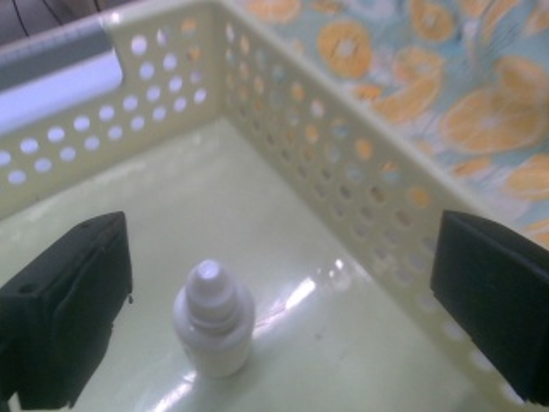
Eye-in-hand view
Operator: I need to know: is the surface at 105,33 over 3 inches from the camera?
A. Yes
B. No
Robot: A. Yes
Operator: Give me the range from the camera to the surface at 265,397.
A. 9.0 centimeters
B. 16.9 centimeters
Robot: B. 16.9 centimeters
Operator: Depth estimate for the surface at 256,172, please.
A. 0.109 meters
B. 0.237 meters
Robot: B. 0.237 meters
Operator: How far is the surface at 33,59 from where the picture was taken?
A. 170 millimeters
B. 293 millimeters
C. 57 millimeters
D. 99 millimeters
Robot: A. 170 millimeters
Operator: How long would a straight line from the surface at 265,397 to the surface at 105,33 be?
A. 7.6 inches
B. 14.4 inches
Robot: A. 7.6 inches
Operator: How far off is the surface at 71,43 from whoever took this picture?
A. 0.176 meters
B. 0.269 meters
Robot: A. 0.176 meters
